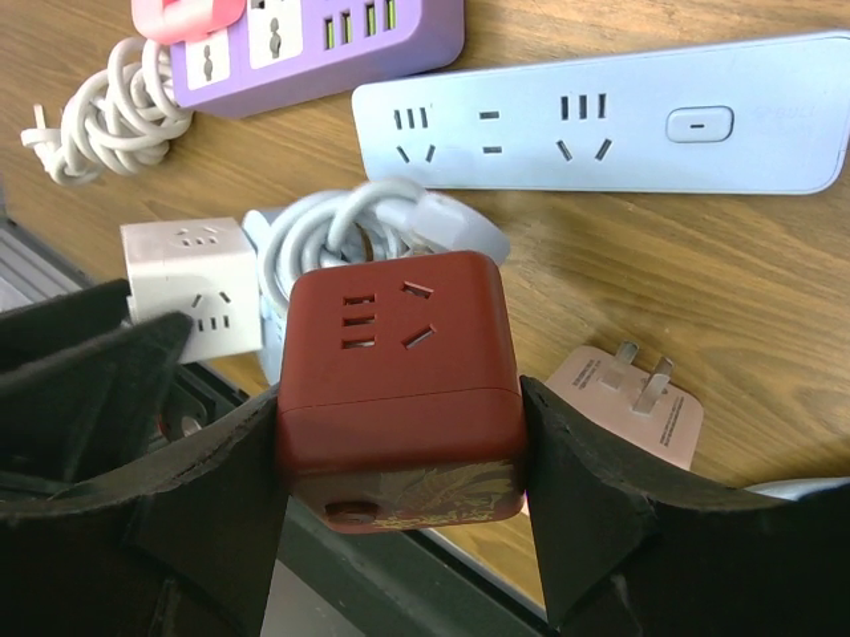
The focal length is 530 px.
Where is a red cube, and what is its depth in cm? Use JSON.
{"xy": [403, 425], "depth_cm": 11.0}
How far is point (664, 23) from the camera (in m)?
0.179
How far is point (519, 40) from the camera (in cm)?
20.7
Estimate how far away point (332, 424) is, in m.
0.112
